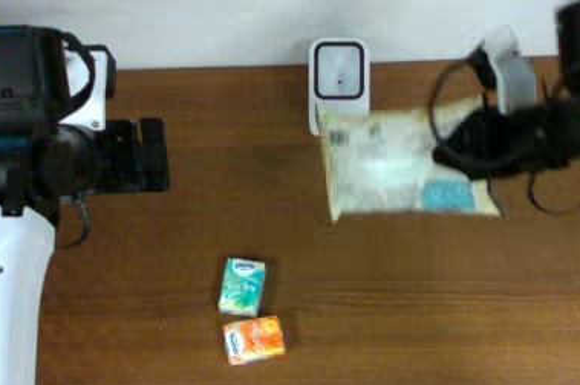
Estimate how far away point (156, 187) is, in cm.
64.9
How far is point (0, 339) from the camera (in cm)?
42.0
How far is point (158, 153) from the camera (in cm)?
64.3
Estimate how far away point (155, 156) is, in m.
0.644
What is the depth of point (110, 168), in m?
0.626
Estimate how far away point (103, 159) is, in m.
0.604
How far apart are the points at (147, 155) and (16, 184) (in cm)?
21.2
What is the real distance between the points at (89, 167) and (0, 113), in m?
0.088
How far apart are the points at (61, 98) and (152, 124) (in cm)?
12.3
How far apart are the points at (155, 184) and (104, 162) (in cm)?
5.4
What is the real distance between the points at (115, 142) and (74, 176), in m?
0.123
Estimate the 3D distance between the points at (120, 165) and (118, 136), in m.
0.026
